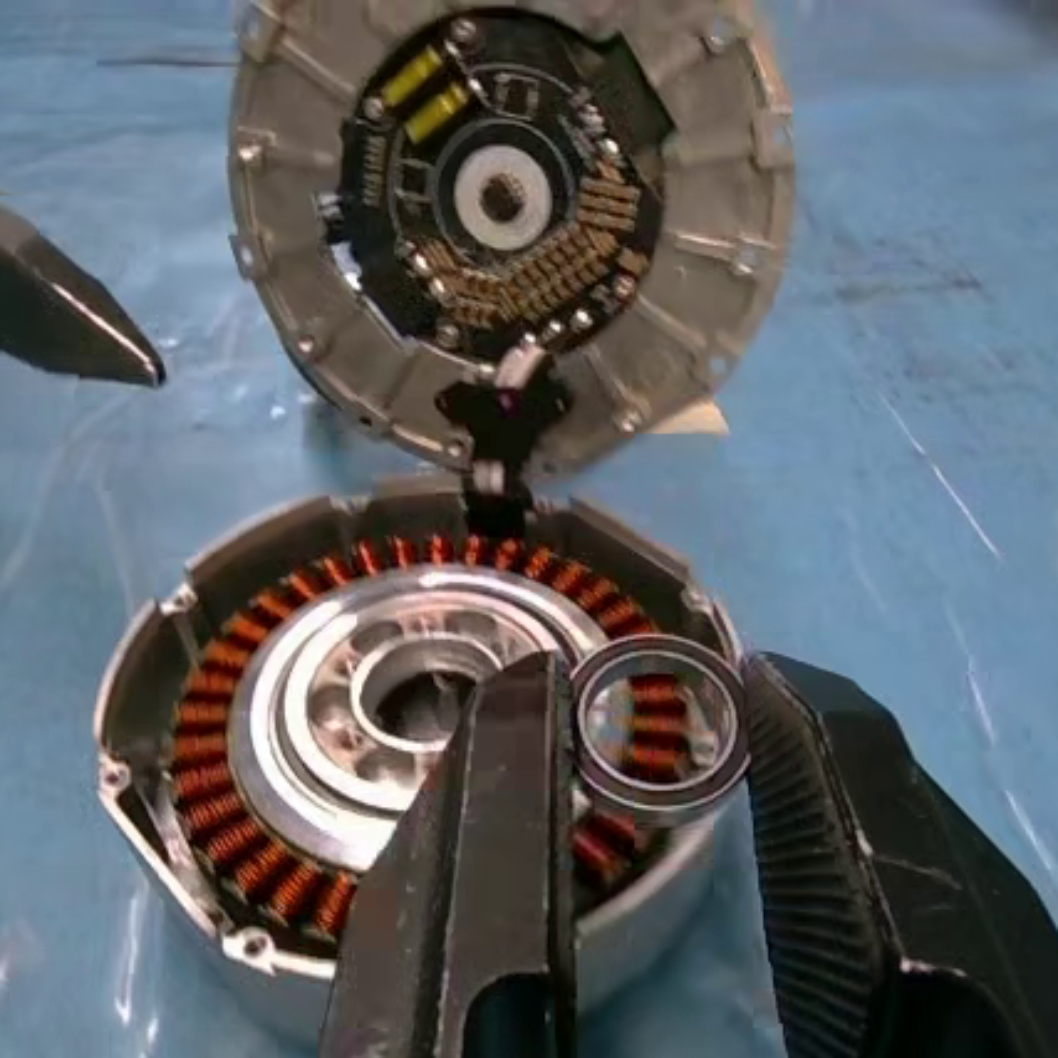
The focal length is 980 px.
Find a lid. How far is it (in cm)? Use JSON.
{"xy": [514, 219], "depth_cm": 16.3}
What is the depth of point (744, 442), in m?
0.251
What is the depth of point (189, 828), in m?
0.133
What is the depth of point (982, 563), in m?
0.221
